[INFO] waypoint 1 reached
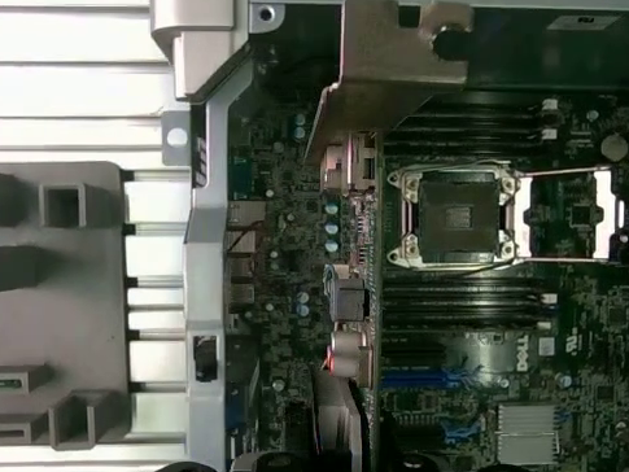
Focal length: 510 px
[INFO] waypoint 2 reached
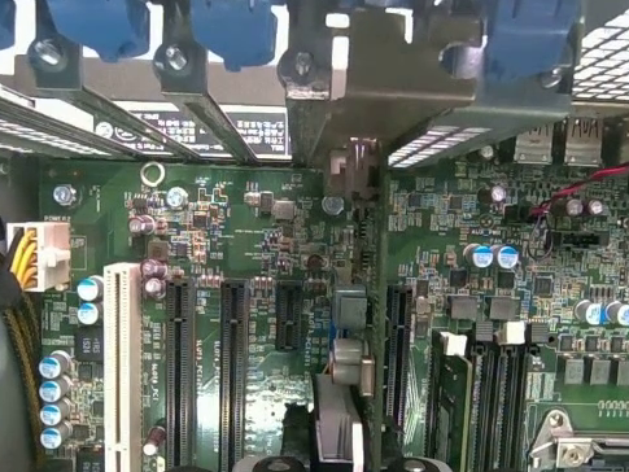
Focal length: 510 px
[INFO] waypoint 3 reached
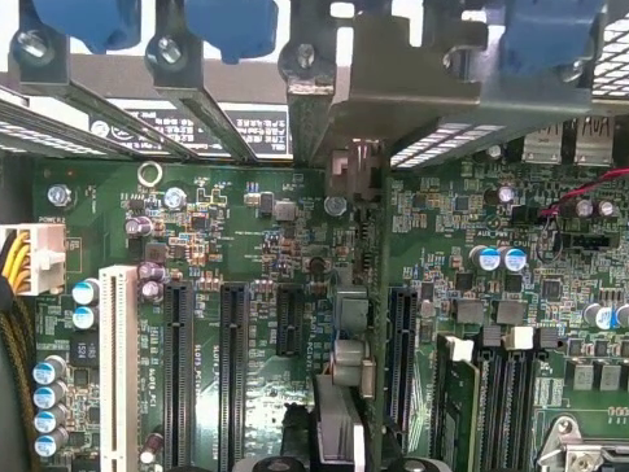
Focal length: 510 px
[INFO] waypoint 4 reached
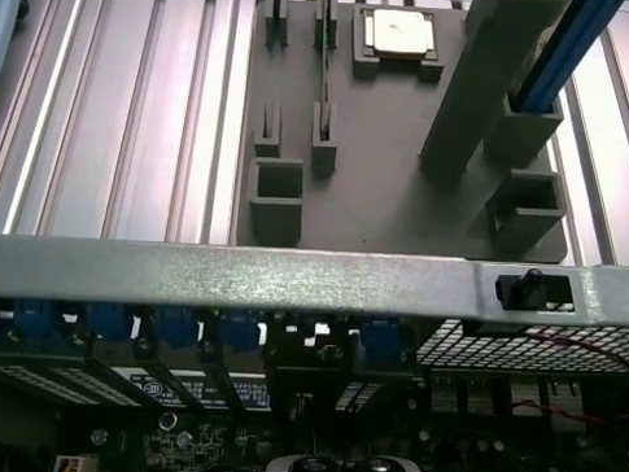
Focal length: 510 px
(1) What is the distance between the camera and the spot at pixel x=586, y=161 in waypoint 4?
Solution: ~0.365 m
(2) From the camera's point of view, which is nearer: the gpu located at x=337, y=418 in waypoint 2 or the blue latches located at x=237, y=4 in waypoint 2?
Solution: The blue latches
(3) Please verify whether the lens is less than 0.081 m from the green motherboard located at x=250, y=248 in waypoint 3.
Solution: No
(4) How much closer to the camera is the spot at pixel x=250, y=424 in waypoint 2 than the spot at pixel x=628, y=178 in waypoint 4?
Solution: 0.164 m
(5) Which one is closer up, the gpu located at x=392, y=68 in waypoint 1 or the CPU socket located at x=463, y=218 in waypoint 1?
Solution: The gpu
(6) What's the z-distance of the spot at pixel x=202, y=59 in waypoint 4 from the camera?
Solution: ~0.390 m
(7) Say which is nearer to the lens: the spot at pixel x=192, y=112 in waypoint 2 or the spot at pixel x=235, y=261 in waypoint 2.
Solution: The spot at pixel x=192, y=112 in waypoint 2
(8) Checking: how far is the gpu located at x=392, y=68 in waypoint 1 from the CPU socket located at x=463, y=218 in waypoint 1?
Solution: ~0.286 m
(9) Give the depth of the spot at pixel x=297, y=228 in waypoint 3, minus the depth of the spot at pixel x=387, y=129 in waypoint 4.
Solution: -0.171 m
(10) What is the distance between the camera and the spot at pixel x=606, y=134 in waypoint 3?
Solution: ~0.175 m
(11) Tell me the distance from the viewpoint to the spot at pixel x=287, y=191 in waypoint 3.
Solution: ~0.188 m
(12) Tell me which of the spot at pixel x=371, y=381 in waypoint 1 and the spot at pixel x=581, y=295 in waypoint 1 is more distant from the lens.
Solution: The spot at pixel x=581, y=295 in waypoint 1
